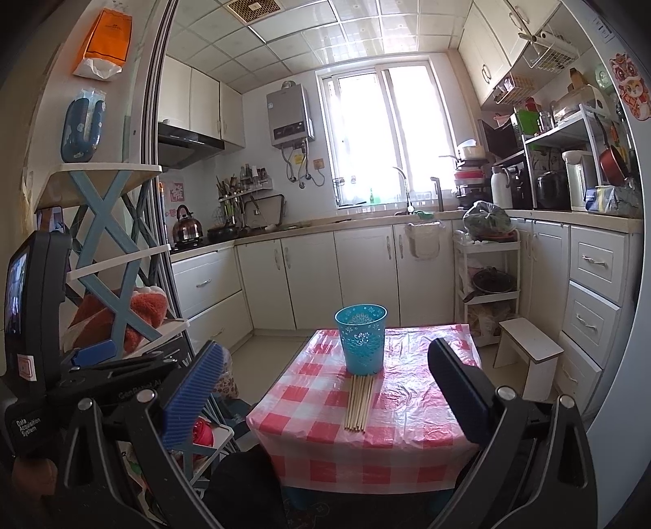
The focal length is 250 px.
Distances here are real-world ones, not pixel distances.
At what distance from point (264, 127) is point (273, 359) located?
2028mm

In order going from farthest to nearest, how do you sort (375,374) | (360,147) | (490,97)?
1. (360,147)
2. (490,97)
3. (375,374)

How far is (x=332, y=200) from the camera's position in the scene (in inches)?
82.13

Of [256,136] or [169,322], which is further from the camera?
[256,136]

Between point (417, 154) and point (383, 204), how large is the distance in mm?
539

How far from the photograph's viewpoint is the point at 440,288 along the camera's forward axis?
147.0 centimetres

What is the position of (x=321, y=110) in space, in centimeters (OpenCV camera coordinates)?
(-3.5, -145.7, 191.4)

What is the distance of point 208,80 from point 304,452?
2.52 m

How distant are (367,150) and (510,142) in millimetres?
1213

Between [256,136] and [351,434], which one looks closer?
[351,434]

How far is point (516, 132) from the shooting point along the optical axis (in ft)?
3.55

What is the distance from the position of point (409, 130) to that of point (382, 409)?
2.13 metres

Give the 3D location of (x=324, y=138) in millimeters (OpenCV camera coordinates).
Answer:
(-9, -1167, 1971)

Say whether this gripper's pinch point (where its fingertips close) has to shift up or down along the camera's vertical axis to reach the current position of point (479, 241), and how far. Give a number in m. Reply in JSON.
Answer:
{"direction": "up", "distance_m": 0.198}

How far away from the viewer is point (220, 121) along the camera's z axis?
1758 millimetres

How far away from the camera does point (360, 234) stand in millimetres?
1540

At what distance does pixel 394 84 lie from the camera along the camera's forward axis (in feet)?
5.78

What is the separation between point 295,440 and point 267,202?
6.738 feet

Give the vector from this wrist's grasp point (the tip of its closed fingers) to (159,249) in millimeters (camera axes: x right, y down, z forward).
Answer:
(-325, -82, 280)

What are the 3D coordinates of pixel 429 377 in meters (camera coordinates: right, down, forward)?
(0.259, 0.262, 0.545)

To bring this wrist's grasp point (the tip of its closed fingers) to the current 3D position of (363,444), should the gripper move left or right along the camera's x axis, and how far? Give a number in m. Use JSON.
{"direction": "right", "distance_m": 0.069}

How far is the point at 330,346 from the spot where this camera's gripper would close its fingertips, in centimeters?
69.3

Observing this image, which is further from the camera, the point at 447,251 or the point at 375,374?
the point at 447,251

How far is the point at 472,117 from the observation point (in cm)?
150.8

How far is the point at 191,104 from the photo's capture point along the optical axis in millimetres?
1397

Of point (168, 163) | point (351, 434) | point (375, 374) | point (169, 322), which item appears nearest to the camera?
point (351, 434)

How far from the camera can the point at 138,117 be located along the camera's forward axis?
0.49 metres
